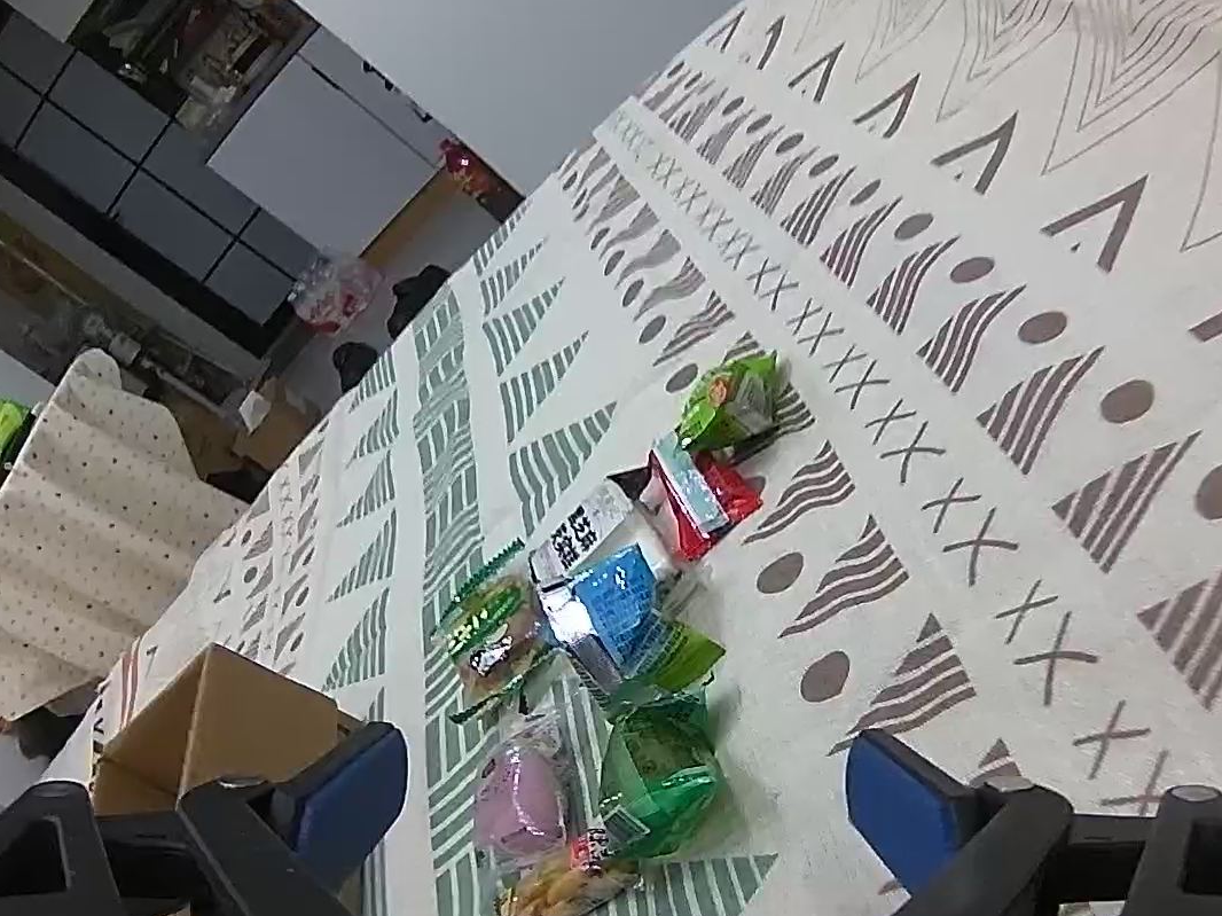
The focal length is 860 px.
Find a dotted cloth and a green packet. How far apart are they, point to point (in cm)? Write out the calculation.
Dotted cloth: at (98, 524), depth: about 96.8 cm
Green packet: at (658, 772), depth: about 23.5 cm
Difference in the image plane: about 69.8 cm
Depth difference = 96.8 - 23.5 = 73.3 cm
Distance = sqrt(difference in the image plane^2 + depth difference^2) = sqrt(69.8^2 + 73.3^2) = 101.2 cm
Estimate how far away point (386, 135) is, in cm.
247.5
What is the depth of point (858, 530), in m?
0.266
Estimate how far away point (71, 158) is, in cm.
261.9
